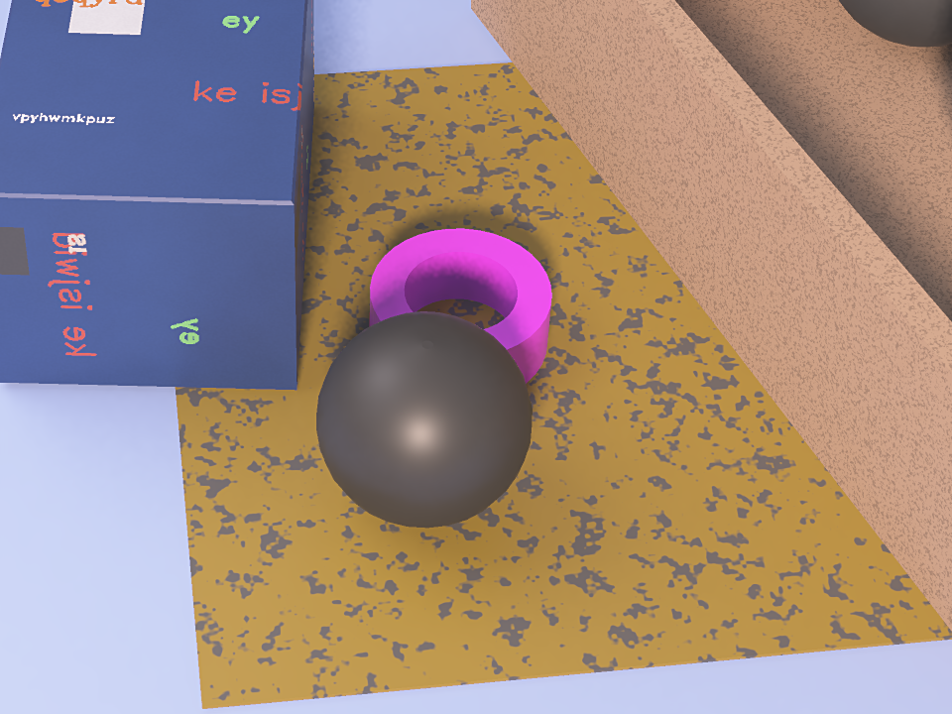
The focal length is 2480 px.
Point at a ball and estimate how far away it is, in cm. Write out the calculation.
Location: (423, 419)
Endpoints: (316, 419), (532, 419)
Size in pixels = 532 - 316 = 216 px
Actual size ≈ 5.6 cm
Distance = focal length × actual size / size in pixels = 2480 × 5.6 / 216 = 64.3 cm
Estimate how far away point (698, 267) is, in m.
0.719
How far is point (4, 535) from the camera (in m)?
0.657
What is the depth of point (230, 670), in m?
0.629
